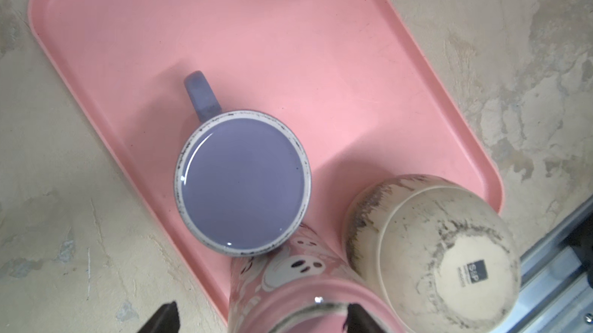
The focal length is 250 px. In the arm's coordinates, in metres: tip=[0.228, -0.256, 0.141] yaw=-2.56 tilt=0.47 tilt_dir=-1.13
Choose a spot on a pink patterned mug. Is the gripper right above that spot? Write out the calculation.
Pink patterned mug: pixel (294, 287)
Where the gripper would land: (254, 252)
Gap right in the image ~ 0.016 m
Gap up in the image ~ -0.005 m
Image right, in the arm's axes = (cos(yaw), sin(yaw)) = (cos(-2.56), sin(-2.56)) = (-0.836, -0.549)
Image up, in the arm's axes = (-sin(yaw), cos(yaw)) = (0.549, -0.836)
Move = gap right * image right + gap up * image up = 0.016 * (-0.836, -0.549) + (-0.005) * (0.549, -0.836) = (-0.016, -0.005) m
Target = tip + move = (0.228, -0.256) + (-0.016, -0.005) = (0.212, -0.261) m
Length of the move = sqrt((-0.016)**2 + (-0.005)**2) = 0.017 m
Lined up (within 0.02 m)? 0.017 < 0.02, so yes
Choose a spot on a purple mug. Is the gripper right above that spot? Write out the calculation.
Purple mug: pixel (242, 179)
Where the gripper would land: (254, 252)
Gap right in the image ~ -0.006 m
Gap up in the image ~ 0.036 m
Image right, in the arm's axes = (cos(yaw), sin(yaw)) = (cos(-2.56), sin(-2.56)) = (-0.836, -0.549)
Image up, in the arm's axes = (-sin(yaw), cos(yaw)) = (0.549, -0.836)
Move = gap right * image right + gap up * image up = -0.006 * (-0.836, -0.549) + 0.036 * (0.549, -0.836) = (0.025, -0.027) m
Target = tip + move = (0.228, -0.256) + (0.025, -0.027) = (0.253, -0.283) m
Length of the move = sqrt(0.025**2 + (-0.027)**2) = 0.037 m
Lined up (within 0.02 m)? 0.037 >= 0.02, so no
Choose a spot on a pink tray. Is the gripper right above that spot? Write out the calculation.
Pink tray: pixel (267, 11)
Where the gripper would land: (254, 252)
Gap right in the image ~ 0.018 m
Gap up in the image ~ 0.170 m
Image right, in the arm's axes = (cos(yaw), sin(yaw)) = (cos(-2.56), sin(-2.56)) = (-0.836, -0.549)
Image up, in the arm's axes = (-sin(yaw), cos(yaw)) = (0.549, -0.836)
Move = gap right * image right + gap up * image up = 0.018 * (-0.836, -0.549) + 0.170 * (0.549, -0.836) = (0.078, -0.152) m
Target = tip + move = (0.228, -0.256) + (0.078, -0.152) = (0.306, -0.408) m
Length of the move = sqrt(0.078**2 + (-0.152)**2) = 0.171 m
Lined up (within 0.02 m)? 0.171 >= 0.02, so no
